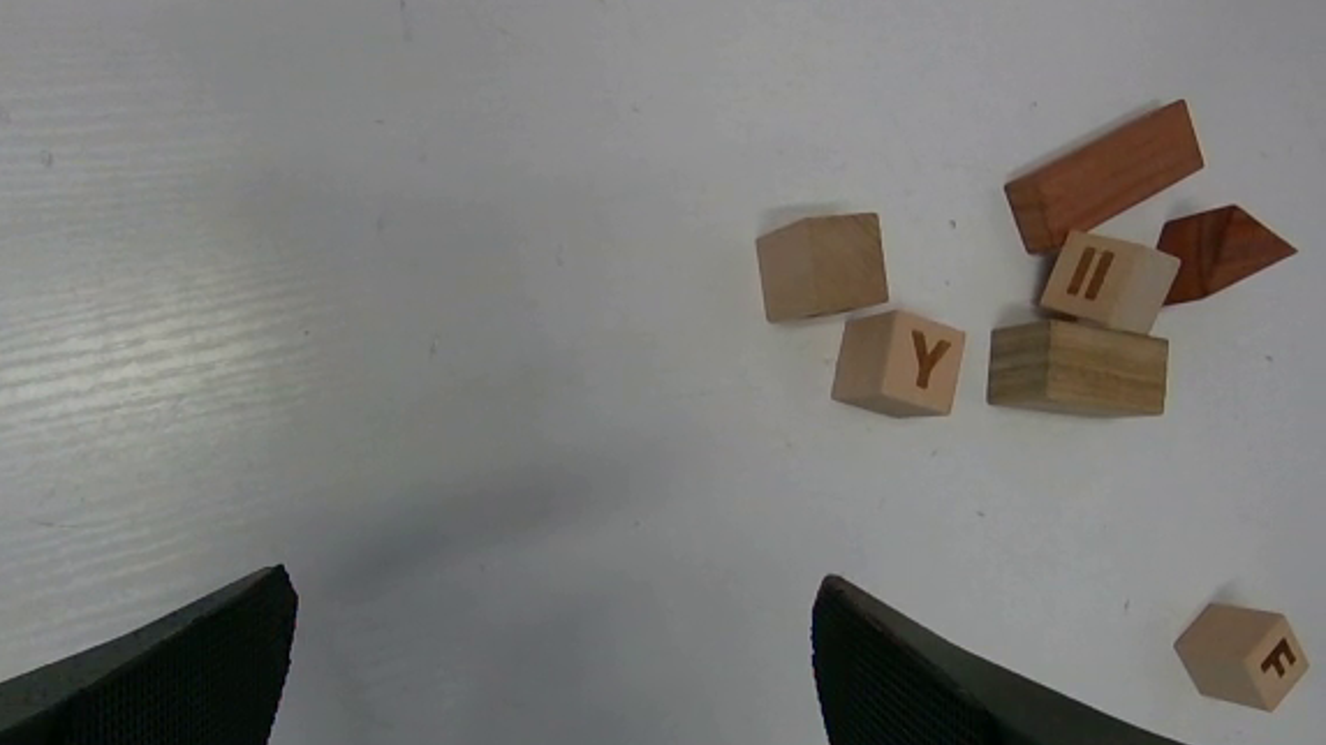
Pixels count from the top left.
(1) Which is the more faraway one, the reddish-brown bar at (1102, 179) or the blank-faced cube at (820, 267)?
Solution: the reddish-brown bar
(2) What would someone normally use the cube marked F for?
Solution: Playing, stacking or spelling.
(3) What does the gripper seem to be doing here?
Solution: Probably picking up or sorting wooden blocks.
(4) Width of the barred cube at (1109, 281) please.
Solution: I'd put it at 1.6 inches.
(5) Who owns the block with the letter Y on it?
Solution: Can't tell from the photo.
(6) Can you tell whether the reddish-brown bar at (1102, 179) is broader than 0.8 inches?
Solution: Yes
